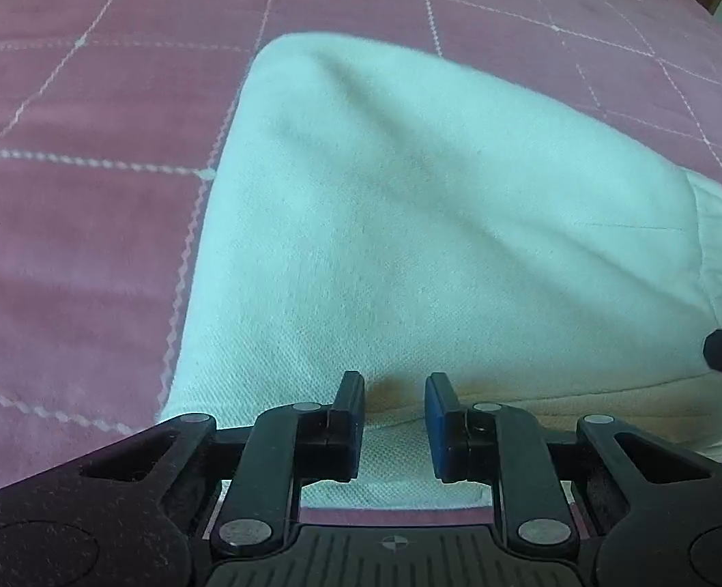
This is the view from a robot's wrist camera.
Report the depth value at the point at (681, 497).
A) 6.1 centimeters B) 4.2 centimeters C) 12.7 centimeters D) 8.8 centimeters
A
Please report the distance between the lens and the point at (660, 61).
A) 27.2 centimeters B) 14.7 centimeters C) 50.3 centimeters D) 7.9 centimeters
C
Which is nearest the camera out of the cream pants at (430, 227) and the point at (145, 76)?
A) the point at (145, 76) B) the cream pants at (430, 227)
B
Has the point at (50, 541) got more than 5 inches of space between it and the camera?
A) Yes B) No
B
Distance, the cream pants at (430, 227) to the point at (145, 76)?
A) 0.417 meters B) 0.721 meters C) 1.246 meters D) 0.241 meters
D
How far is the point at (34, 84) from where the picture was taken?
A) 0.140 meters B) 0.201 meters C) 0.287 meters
C
